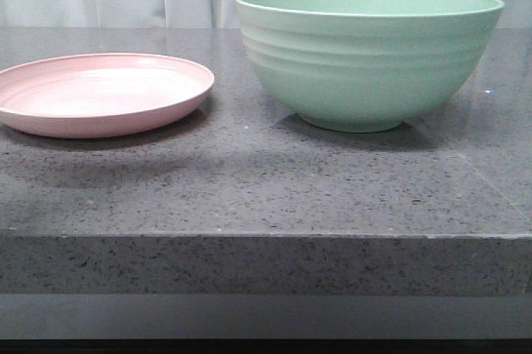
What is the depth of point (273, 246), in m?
0.252
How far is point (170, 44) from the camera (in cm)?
84.5
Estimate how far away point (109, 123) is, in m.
0.335
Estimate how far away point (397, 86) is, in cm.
31.5
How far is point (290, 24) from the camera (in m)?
0.314
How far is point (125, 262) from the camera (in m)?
0.257
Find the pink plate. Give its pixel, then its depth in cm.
(39, 97), 45.5 cm
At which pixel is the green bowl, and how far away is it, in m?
(340, 59), 0.308 m
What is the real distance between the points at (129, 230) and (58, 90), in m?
0.273
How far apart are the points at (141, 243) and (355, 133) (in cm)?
20.0
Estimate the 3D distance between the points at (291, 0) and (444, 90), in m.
0.188
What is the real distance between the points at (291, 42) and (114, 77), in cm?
24.4
